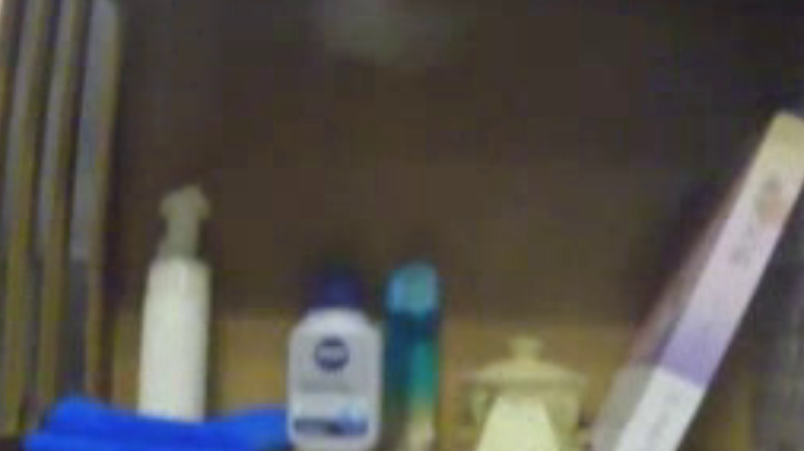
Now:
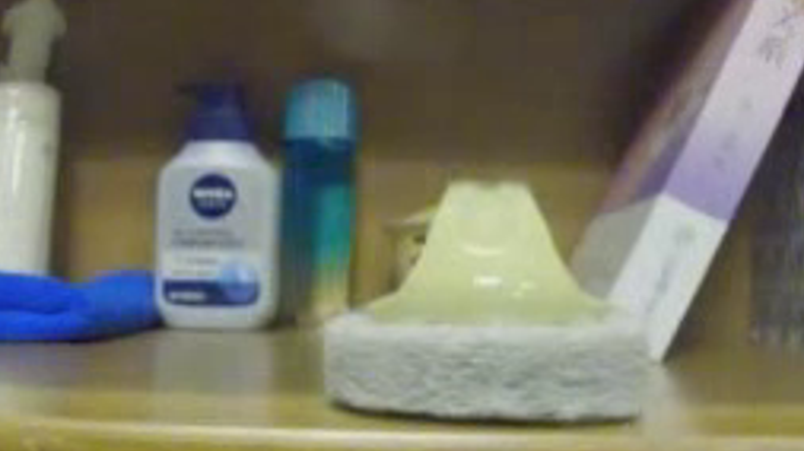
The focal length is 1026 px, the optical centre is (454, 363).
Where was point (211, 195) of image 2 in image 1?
[330, 353]
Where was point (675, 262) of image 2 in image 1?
[666, 417]
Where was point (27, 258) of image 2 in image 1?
[188, 402]
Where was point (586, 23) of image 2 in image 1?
[620, 204]
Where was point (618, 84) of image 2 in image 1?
[642, 257]
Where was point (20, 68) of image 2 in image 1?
[177, 246]
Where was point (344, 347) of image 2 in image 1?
out of view
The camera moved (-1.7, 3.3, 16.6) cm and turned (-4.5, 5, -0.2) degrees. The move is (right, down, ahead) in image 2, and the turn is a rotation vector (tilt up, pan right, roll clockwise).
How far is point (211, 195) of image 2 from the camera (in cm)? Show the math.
In image 1: (330, 353)
Lens distortion: too large to triangulate
Depth ≈ 48.7 cm
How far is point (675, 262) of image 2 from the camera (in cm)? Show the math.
In image 1: (666, 417)
Lens distortion: too large to triangulate
Depth ≈ 37.4 cm
